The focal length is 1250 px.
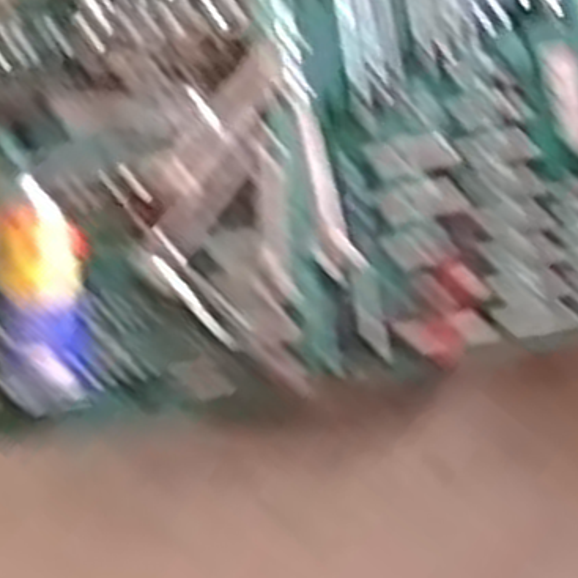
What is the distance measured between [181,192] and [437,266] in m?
0.251

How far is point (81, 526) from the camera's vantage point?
4.420 feet

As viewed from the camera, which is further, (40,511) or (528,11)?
(40,511)

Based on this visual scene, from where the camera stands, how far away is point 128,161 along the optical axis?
1.217m

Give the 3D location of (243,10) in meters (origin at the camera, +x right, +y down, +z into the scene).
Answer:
(-0.047, -0.281, 1.253)

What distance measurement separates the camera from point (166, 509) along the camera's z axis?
1333mm

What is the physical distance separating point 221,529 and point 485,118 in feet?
1.632

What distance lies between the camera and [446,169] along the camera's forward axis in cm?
119.2

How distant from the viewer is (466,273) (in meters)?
1.169

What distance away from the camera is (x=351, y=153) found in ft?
3.957

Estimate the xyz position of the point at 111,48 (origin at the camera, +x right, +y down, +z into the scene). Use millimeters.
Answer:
(-177, -241, 1256)

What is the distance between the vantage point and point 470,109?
3.954ft

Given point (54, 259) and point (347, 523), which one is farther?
point (347, 523)

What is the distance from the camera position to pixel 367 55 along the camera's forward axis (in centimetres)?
123.0

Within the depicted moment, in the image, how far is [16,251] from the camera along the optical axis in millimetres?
1137

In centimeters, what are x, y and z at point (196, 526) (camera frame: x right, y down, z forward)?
(-9.2, 23.8, 133.0)

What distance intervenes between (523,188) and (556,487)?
0.336m

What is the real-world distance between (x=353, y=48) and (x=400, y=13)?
0.060 metres

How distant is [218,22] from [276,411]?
39.1 cm

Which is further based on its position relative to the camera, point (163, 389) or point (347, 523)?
point (347, 523)

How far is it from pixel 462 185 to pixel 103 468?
47.6 cm
